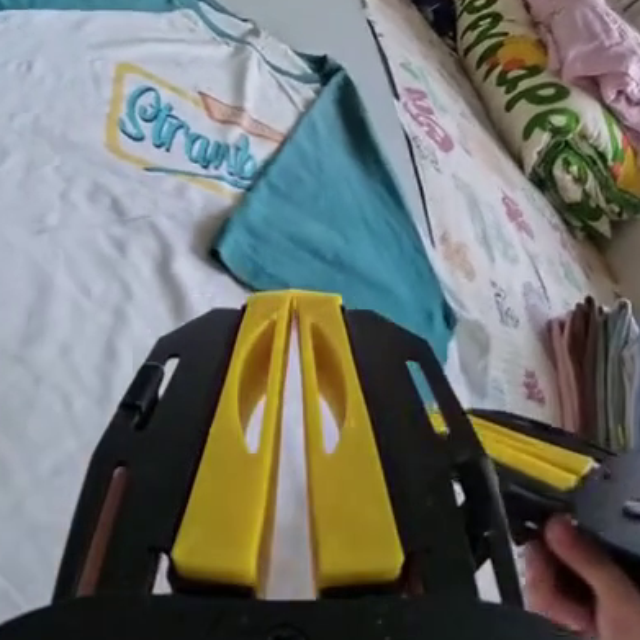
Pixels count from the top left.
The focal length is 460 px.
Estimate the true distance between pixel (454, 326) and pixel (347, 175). 10.4in
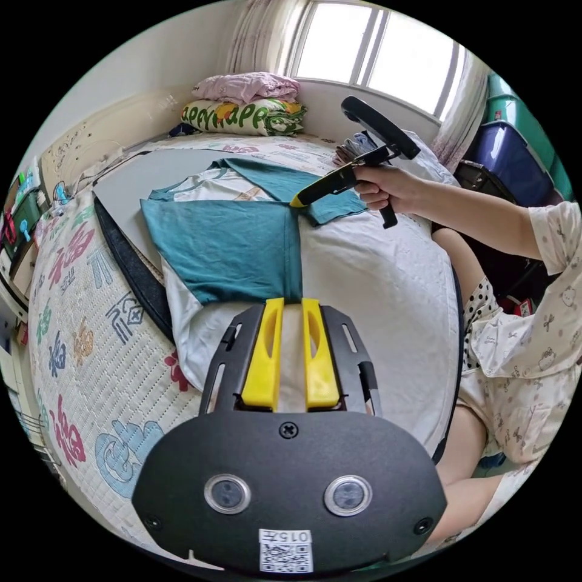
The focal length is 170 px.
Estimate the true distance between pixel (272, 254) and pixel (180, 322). 8.7in
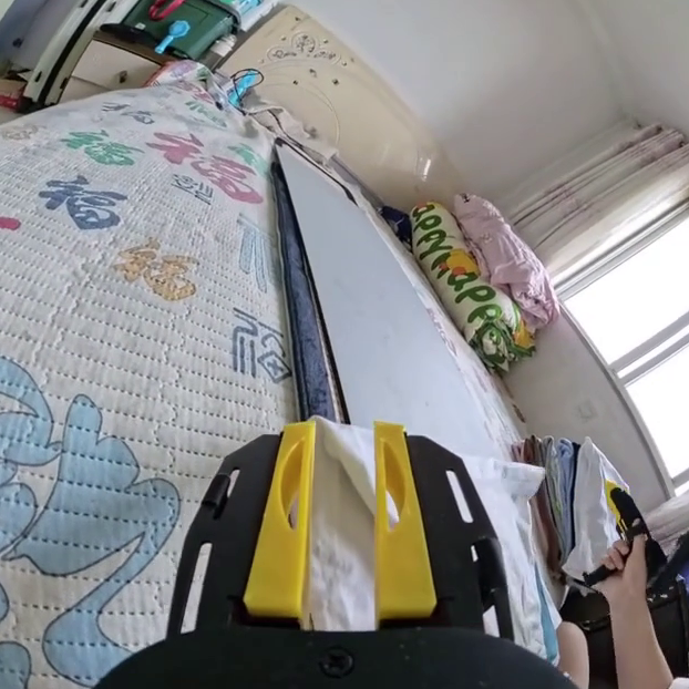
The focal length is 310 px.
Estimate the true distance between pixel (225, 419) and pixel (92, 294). 7.4in
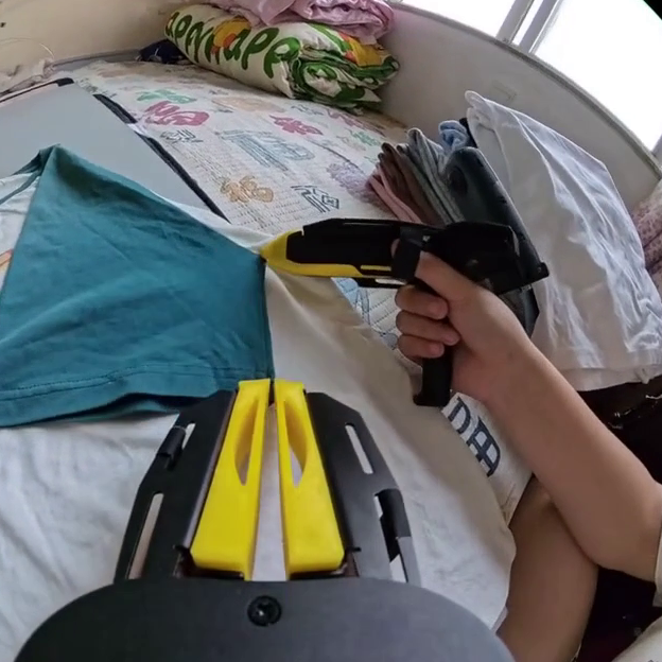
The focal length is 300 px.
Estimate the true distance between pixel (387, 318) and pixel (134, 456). 15.2in
